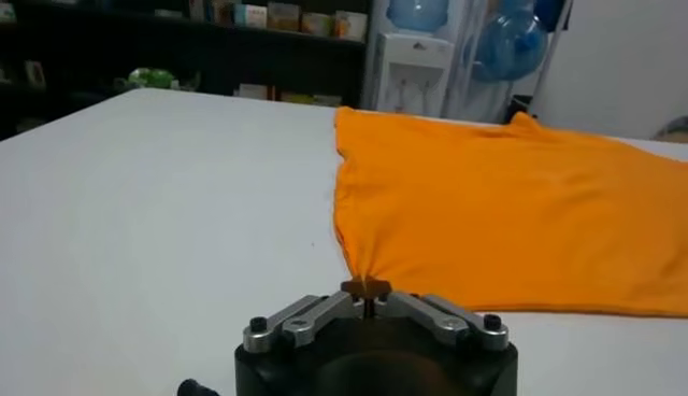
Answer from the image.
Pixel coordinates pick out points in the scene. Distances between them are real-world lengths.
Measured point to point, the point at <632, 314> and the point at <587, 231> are 10.6 cm apart.
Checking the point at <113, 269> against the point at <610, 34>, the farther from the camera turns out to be the point at <610, 34>.
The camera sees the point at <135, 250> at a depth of 23.5 cm.
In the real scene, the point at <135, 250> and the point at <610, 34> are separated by 230.1 cm, point to point.
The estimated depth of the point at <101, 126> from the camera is 42.6 cm.
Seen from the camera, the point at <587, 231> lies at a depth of 32.1 cm.
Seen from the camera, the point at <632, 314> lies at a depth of 23.1 cm.
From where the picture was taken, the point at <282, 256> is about 24.6 cm away.
